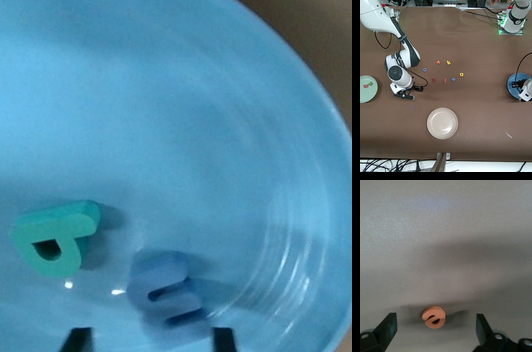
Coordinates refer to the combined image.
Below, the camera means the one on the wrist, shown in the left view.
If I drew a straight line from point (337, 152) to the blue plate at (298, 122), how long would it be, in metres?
Around 0.013m
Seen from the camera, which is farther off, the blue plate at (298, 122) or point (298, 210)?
Point (298, 210)
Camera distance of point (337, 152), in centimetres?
Around 12.1cm
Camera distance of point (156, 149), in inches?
Around 5.7in
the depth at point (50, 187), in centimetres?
Around 15.7cm
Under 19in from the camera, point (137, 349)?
Yes
